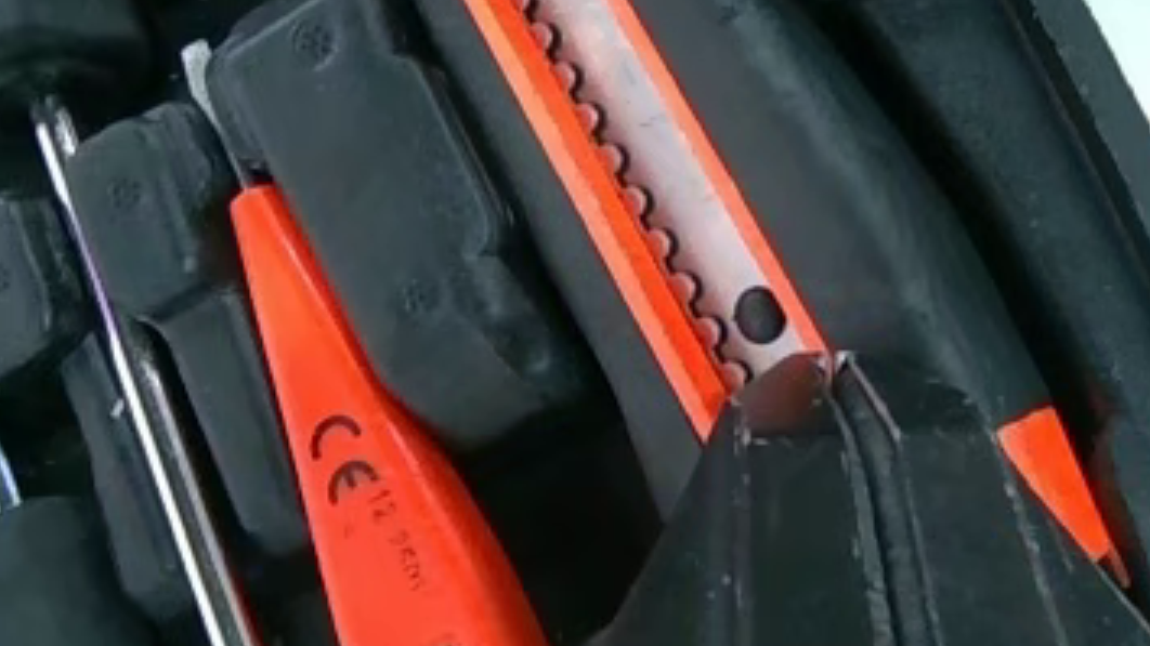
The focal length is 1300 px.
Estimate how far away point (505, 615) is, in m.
0.112
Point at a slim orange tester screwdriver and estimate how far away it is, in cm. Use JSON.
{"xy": [391, 559], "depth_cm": 11.3}
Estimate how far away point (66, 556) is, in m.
0.127
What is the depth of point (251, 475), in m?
0.123
